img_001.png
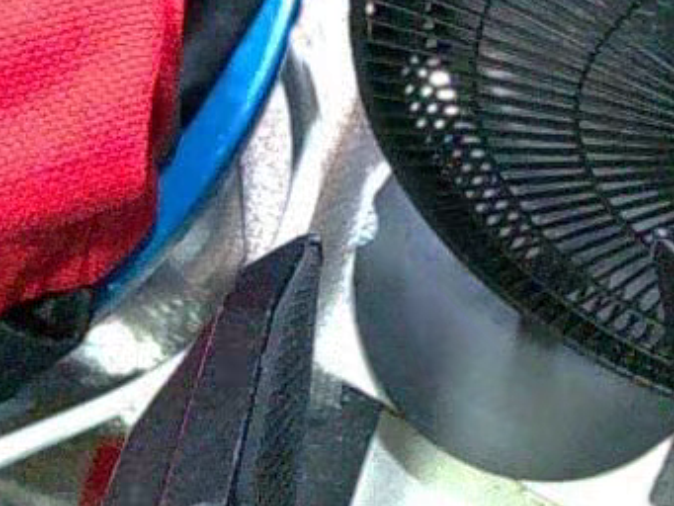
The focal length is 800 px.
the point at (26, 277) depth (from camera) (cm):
14.5
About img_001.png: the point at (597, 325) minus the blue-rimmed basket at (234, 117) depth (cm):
14.1
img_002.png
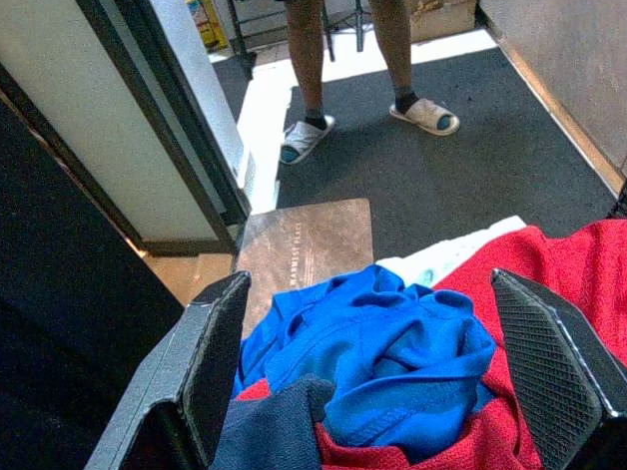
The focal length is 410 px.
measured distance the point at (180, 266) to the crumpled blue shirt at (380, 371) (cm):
98.0
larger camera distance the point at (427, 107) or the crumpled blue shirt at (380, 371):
point at (427, 107)
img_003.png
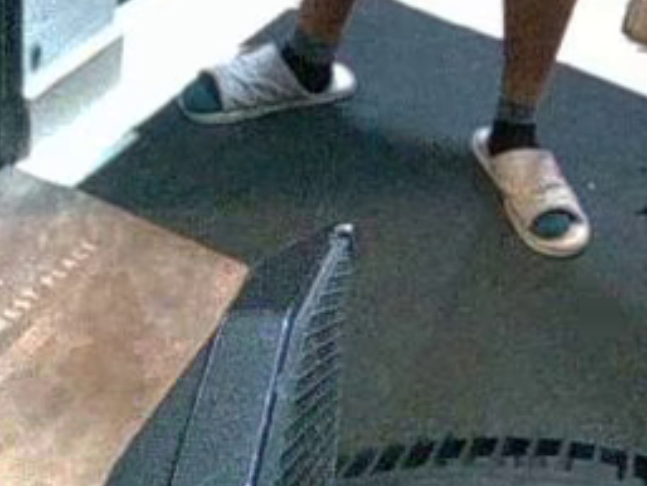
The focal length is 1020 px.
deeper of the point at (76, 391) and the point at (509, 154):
point at (509, 154)
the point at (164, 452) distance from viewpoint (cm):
8.1
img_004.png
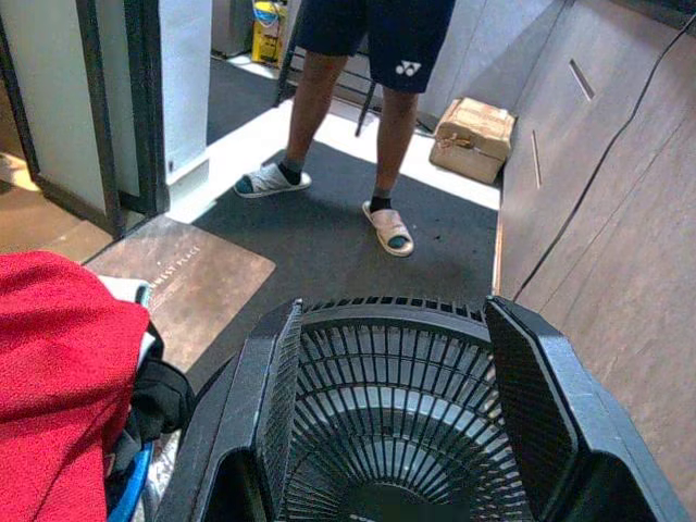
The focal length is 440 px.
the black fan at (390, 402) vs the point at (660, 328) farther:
point at (660, 328)
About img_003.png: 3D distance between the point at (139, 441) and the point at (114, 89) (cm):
130.3
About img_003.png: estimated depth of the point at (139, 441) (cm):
8.4
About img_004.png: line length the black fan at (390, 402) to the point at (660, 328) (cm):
38.9
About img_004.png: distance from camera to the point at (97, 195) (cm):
101.9
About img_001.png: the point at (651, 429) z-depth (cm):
62.6
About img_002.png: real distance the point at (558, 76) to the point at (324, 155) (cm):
68.4
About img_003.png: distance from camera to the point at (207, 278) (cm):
114.2
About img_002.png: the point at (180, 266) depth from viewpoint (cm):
106.5
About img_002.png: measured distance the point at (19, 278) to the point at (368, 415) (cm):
20.7
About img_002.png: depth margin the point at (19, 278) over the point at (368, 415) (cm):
8.5
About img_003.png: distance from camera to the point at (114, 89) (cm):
134.4
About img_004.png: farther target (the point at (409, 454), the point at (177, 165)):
point at (177, 165)
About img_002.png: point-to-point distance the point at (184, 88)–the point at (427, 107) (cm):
71.8
